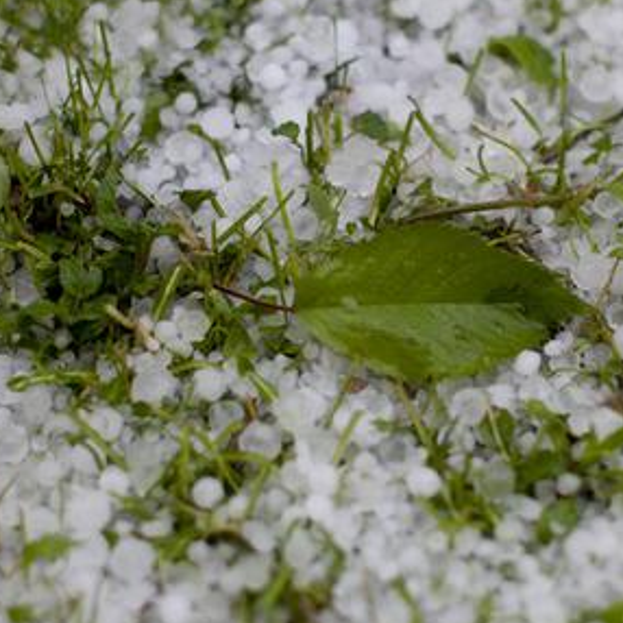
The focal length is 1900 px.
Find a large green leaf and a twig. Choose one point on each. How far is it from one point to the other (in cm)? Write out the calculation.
Large green leaf: at (430, 301), depth ≈ 45.4 cm
Twig: at (608, 184), depth ≈ 47.7 cm
Offset in the image plane ≈ 5.4 cm
Depth offset = 47.7 − 45.4 = 2.3 cm
Total distance = √(offset in the image plane² + depth offset²) = √(5.4² + 2.3²) = 5.9 cm
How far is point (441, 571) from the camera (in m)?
0.429
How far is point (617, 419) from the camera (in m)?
0.447
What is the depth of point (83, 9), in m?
0.508
